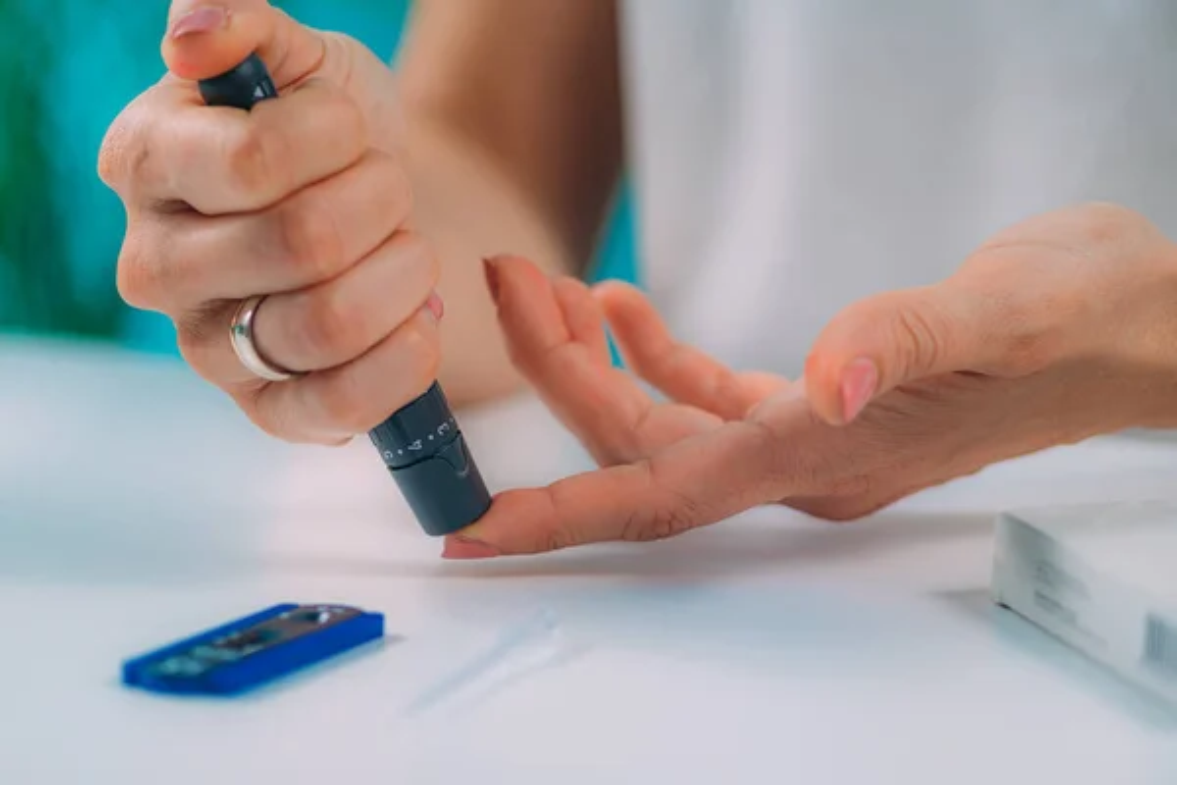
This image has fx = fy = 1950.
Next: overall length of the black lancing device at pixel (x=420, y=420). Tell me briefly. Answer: 10.9 cm.
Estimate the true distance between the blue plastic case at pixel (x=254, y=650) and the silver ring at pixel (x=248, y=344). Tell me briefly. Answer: Around 7.0 cm, point to point.
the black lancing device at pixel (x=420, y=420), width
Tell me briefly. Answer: That'd be about 1.8 cm.
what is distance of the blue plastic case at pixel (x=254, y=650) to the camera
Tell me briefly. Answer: Depth: 36.3 cm.
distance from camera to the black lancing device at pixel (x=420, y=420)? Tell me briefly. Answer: The black lancing device at pixel (x=420, y=420) sits about 41.2 cm away.
